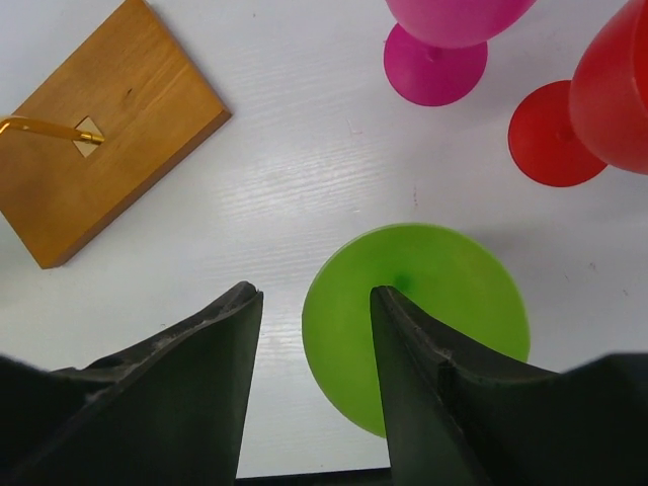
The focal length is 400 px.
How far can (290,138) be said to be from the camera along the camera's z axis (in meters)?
0.317

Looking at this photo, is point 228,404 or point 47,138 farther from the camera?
point 47,138

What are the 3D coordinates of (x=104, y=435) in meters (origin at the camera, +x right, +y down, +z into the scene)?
(-0.028, 0.025, 0.050)

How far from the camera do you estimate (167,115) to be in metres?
0.312

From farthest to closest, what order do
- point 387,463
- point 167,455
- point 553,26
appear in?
point 387,463
point 553,26
point 167,455

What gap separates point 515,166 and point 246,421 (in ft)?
0.986

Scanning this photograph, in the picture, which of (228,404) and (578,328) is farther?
(578,328)

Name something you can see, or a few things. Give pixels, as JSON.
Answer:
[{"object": "red glass", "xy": [597, 112]}, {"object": "pink glass", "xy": [435, 61]}]

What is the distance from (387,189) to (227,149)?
13.4 cm

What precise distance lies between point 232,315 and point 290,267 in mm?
220

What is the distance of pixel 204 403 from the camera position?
80mm

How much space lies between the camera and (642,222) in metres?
0.282

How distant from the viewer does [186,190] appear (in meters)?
0.333

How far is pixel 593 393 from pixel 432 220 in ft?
0.915

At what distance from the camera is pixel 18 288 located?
0.366 metres

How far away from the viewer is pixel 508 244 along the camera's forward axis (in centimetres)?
29.8

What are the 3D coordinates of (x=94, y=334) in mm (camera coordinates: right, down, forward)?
(-206, 86, 357)

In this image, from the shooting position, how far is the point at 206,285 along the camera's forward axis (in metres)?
0.337
